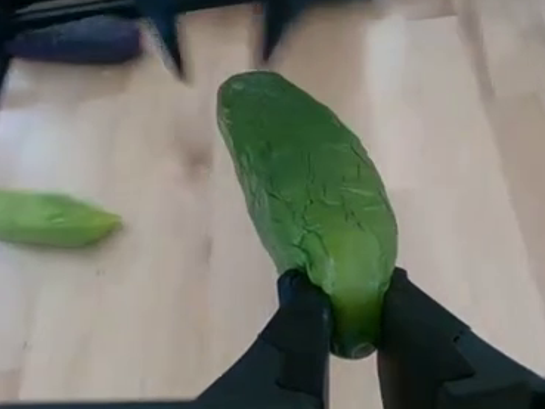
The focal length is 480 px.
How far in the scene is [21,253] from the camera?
41.0cm

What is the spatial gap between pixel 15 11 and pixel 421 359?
61.8cm

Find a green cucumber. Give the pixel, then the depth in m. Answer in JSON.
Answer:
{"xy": [307, 204], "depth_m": 0.113}

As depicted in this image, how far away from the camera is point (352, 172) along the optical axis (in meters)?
0.120

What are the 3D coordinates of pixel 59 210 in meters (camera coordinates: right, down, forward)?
(-0.167, 0.005, 0.381)

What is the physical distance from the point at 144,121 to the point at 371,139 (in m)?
0.215

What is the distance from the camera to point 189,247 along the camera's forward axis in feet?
1.269

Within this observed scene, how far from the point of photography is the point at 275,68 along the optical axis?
1.535ft

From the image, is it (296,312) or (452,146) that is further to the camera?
(452,146)

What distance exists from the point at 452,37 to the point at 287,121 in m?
0.380

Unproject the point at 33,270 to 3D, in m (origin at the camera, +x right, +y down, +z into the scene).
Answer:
(-0.197, 0.055, 0.400)

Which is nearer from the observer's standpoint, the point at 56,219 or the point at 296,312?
the point at 296,312

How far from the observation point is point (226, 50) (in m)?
0.491

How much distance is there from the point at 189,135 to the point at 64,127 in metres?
0.131

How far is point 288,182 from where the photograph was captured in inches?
4.75

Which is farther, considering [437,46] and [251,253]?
[437,46]

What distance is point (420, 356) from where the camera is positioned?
0.221ft

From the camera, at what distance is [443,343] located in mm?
69
